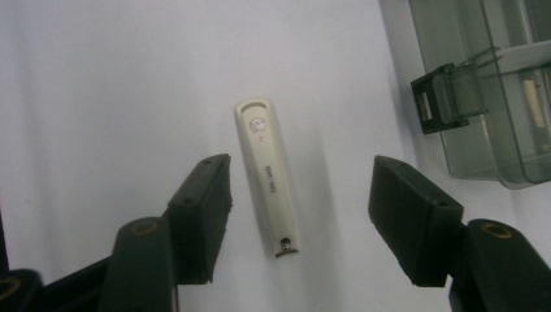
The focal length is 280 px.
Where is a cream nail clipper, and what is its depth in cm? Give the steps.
Location: (257, 124)
Edge pixels: (251, 181), (286, 173)
Size in the image = sqrt((286 - 251)**2 + (181 - 173)**2) = 36 px
True size ~ 1.7 cm
Distance = focal length * true size / size in the image = 280 * 1.7 / 36 = 13.2 cm
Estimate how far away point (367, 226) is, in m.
0.136
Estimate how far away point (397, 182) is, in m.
0.082
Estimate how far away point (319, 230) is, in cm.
13.4
